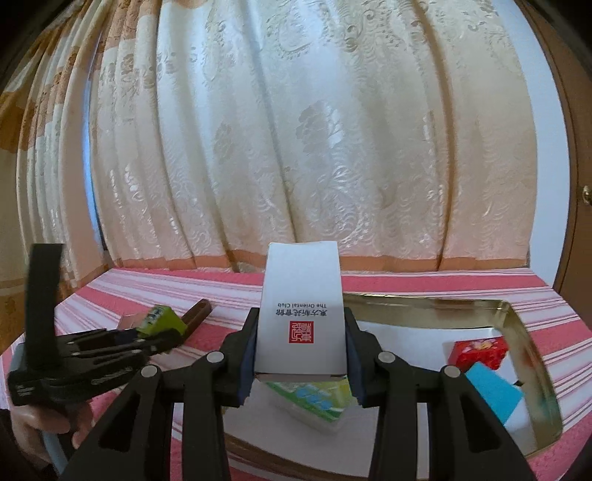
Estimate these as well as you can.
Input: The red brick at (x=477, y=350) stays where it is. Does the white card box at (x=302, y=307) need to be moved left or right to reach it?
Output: right
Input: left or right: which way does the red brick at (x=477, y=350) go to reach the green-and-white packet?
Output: left
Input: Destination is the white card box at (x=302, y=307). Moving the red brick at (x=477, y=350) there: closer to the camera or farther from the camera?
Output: closer
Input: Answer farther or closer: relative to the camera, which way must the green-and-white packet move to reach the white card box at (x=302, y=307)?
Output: closer
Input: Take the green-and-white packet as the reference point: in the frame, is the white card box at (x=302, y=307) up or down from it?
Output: up
